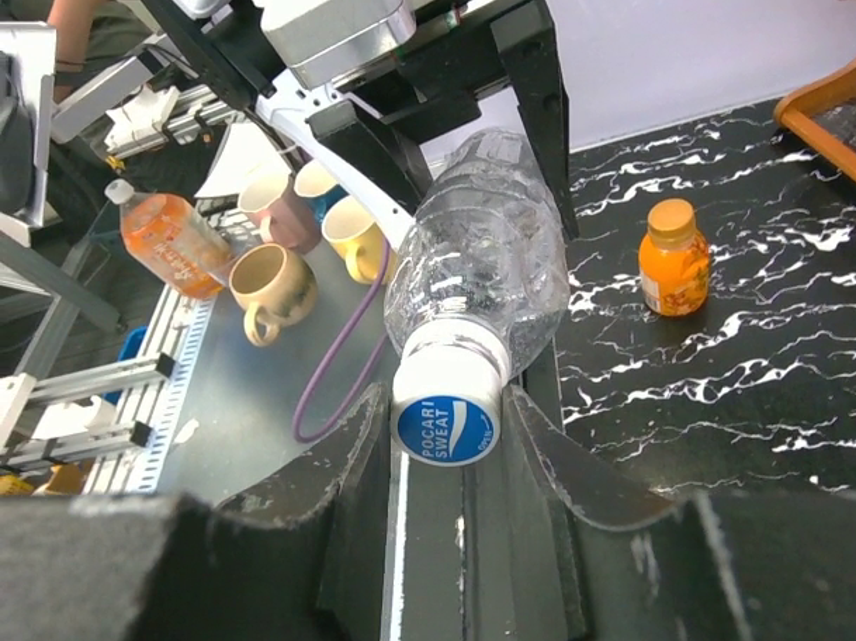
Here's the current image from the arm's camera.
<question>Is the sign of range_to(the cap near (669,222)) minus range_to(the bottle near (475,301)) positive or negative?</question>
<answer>positive</answer>
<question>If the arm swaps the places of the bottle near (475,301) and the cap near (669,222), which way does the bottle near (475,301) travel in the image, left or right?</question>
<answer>right</answer>
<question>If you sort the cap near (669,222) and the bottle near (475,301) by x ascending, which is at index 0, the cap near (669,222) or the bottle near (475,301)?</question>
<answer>the bottle</answer>
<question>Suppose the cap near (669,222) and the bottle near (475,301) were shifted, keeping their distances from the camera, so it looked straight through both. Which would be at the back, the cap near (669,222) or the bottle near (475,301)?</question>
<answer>the cap</answer>
